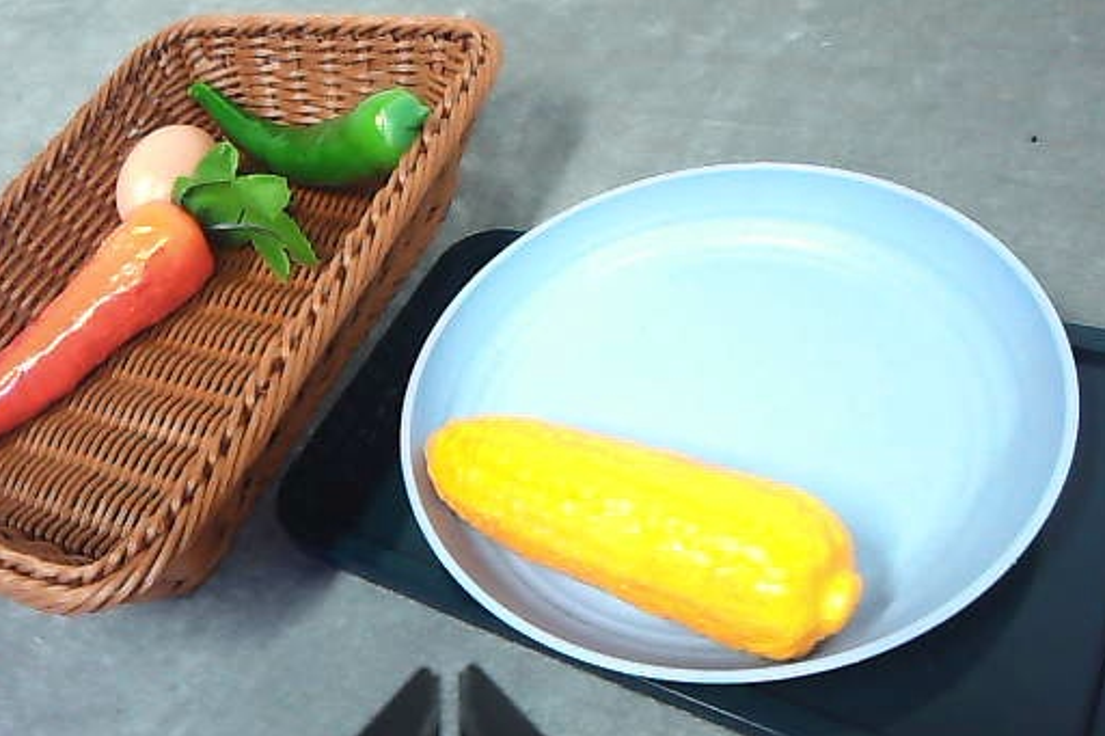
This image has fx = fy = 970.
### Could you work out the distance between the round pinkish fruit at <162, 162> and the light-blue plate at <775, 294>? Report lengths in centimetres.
25.9

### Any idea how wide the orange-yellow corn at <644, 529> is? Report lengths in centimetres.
4.3

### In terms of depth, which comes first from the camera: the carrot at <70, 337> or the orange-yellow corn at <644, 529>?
orange-yellow corn

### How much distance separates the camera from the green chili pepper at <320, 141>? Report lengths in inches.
16.0

